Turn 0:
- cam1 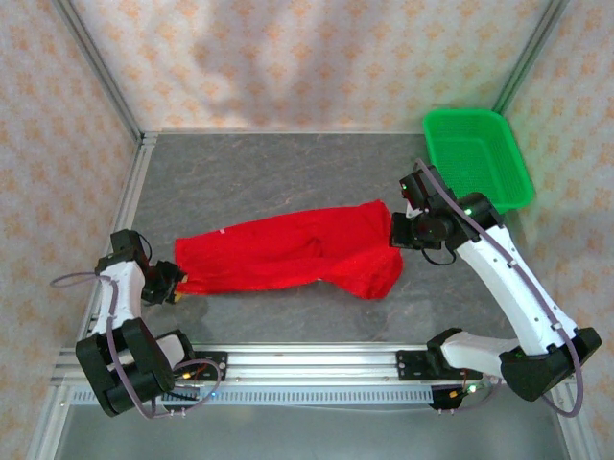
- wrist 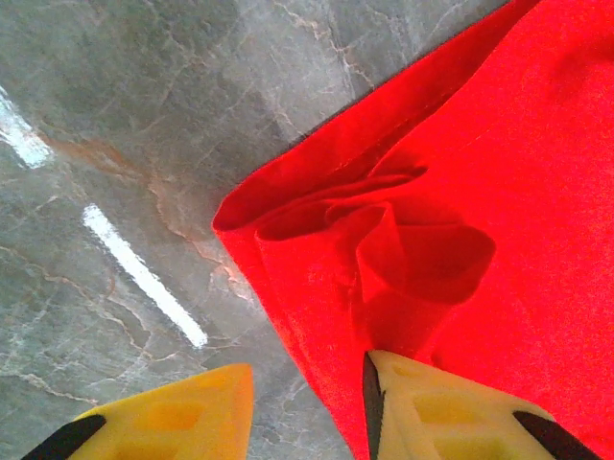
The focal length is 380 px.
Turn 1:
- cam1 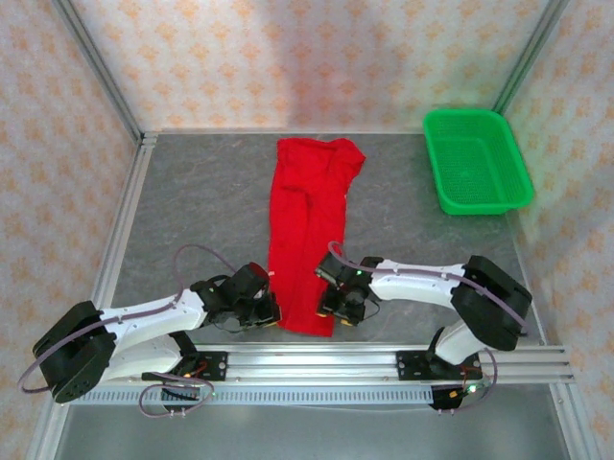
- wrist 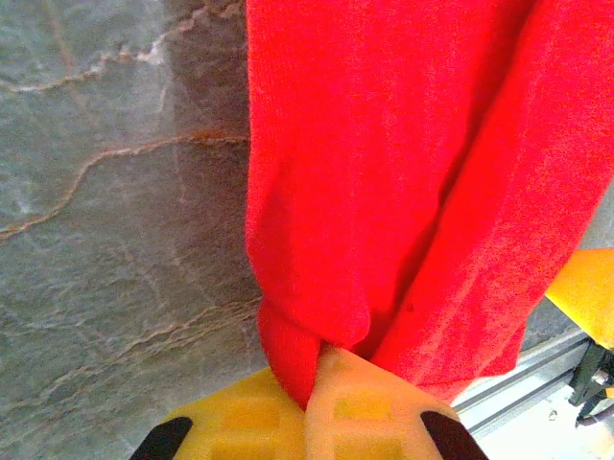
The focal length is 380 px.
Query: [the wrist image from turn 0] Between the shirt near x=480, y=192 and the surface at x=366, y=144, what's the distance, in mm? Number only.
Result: 46
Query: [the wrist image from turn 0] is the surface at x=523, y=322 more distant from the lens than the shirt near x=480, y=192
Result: yep
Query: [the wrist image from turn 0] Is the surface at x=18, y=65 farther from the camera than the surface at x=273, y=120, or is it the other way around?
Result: surface at x=273, y=120
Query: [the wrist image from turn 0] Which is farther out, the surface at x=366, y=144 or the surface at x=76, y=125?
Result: surface at x=366, y=144
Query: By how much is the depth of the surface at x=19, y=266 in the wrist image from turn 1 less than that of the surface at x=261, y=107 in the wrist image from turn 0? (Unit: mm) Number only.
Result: 36
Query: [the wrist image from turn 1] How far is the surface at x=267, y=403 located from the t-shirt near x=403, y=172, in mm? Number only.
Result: 61
